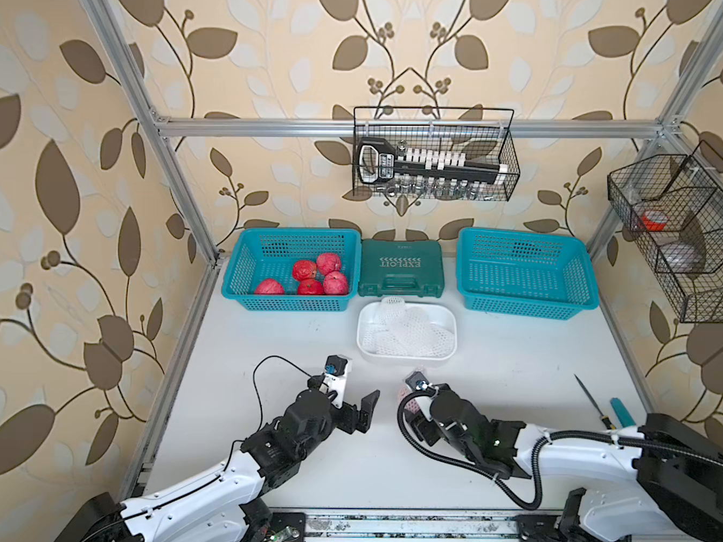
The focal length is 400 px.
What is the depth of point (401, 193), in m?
0.92
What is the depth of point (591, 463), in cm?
50.3
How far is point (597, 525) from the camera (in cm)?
60.8
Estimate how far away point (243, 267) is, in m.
1.12
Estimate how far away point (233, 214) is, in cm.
115.6
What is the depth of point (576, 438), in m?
0.54
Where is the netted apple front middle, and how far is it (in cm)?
(303, 270), 111.7 cm
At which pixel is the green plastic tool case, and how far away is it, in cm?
(388, 268), 113.4 cm
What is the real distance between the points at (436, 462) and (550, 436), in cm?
17.5
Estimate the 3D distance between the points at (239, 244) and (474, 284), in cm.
68.9
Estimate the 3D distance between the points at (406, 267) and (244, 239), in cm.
47.2
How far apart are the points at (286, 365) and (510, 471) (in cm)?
40.4
